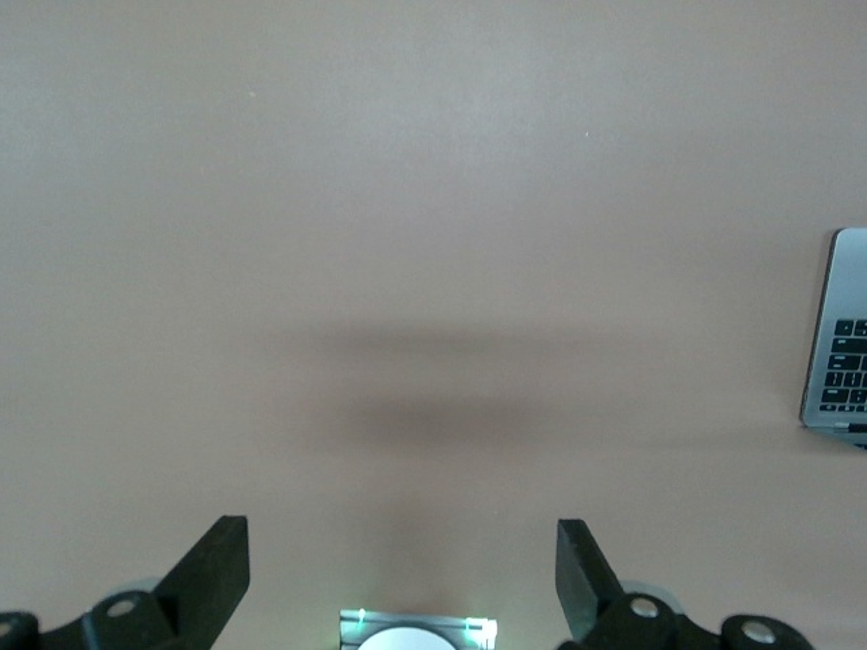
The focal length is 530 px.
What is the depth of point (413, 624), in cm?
64.3
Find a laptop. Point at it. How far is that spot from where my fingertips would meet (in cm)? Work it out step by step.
Where the fingertips would meet: pixel (404, 529), depth: about 16.4 cm
Laptop: pixel (835, 392), depth: about 54.7 cm
Forward = object depth - fingertip depth = 54.7 - 16.4 = 38.3 cm
Right of the fingertips: about 42.8 cm
Down from the fingertips: about 0.2 cm
Distance = sqrt(forward^2 + right^2 + down^2) = sqrt(38.3^2 + 42.8^2 + 0.2^2) = 57.4 cm
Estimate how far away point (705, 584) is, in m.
0.61
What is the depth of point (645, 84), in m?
0.49
